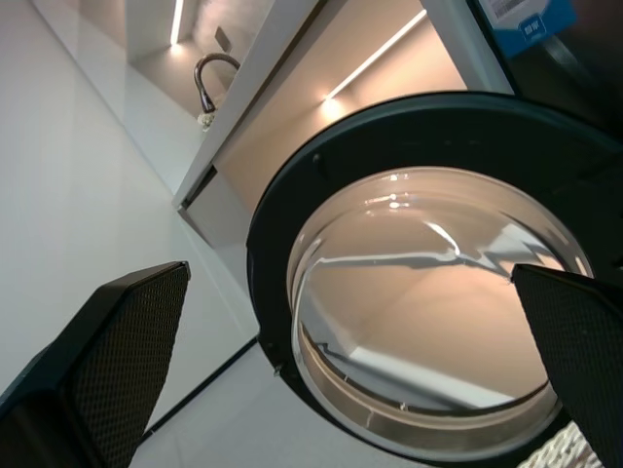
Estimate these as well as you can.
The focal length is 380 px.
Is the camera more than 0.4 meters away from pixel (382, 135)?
no
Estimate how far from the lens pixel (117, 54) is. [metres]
1.507 meters
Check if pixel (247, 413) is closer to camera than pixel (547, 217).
no
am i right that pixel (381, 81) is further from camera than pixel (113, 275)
no
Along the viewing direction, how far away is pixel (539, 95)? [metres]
0.322 meters
